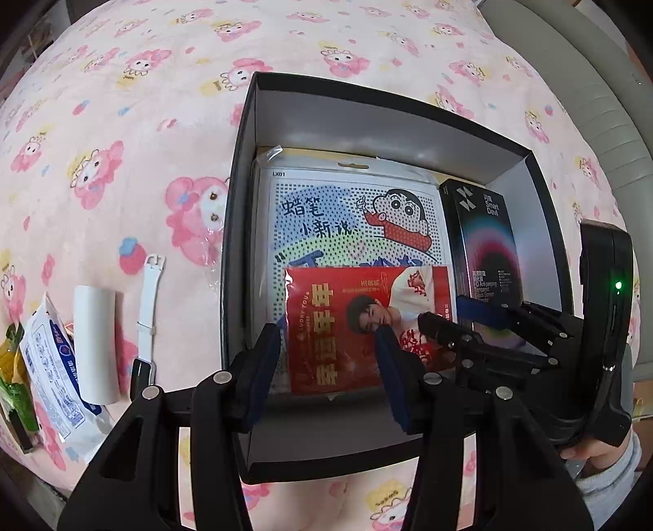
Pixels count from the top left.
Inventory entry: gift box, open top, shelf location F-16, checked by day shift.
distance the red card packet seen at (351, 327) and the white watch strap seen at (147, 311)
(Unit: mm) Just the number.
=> 166
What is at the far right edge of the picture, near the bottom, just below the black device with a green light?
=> It is part of a person's hand with a light-coloured sleeve.
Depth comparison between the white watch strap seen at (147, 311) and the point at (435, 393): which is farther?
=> white watch strap seen at (147, 311)
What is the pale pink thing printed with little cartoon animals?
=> It is a cloth covering the surface under the box.
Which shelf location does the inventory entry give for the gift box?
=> Shelf location F-16
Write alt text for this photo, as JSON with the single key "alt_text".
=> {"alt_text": "Black gripper jaws reach over an open box of packaged items on a pink cartoon-print cloth."}
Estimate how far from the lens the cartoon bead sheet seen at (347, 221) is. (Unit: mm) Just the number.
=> 187
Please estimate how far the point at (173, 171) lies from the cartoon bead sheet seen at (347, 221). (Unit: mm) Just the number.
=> 169
